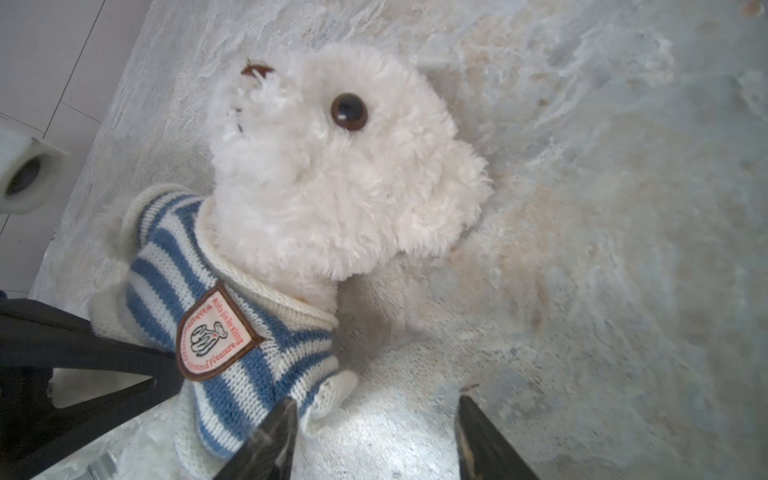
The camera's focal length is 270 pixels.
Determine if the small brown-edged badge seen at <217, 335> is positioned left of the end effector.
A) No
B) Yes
B)
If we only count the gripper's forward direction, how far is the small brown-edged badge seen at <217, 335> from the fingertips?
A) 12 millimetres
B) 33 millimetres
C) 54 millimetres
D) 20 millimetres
B)
